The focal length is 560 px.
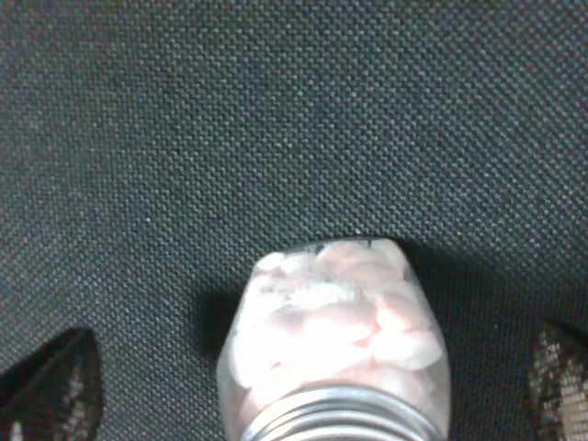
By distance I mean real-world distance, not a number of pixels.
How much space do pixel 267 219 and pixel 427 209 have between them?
4.2 centimetres

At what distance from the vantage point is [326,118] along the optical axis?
0.141 meters

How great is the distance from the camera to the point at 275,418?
77 millimetres

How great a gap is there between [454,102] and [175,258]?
3.28 inches

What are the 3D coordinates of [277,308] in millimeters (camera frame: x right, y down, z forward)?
(-4, 17, 110)

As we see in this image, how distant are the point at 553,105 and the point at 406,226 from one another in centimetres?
4.6

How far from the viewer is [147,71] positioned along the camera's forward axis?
0.140 m

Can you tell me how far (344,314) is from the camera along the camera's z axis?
103mm

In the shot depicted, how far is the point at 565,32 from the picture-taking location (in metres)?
0.133

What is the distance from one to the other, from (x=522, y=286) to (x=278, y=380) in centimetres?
9.0

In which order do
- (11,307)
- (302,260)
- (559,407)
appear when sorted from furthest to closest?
1. (11,307)
2. (302,260)
3. (559,407)

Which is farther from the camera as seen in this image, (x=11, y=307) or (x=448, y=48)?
(x=11, y=307)

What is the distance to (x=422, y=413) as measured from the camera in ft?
0.266

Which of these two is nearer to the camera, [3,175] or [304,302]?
[304,302]

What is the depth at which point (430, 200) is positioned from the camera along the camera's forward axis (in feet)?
0.477

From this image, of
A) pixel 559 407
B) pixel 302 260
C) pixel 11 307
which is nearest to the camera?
pixel 559 407

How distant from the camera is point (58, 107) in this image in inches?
5.63

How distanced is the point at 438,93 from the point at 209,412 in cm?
11.0

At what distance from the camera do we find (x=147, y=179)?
147mm

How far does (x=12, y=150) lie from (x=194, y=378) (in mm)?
79

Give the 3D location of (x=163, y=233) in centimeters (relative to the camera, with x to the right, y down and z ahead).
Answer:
(-3.5, 0.3, 15.1)

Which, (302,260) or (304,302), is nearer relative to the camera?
(304,302)

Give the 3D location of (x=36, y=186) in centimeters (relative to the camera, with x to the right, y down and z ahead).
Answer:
(-6.8, -0.9, 14.9)
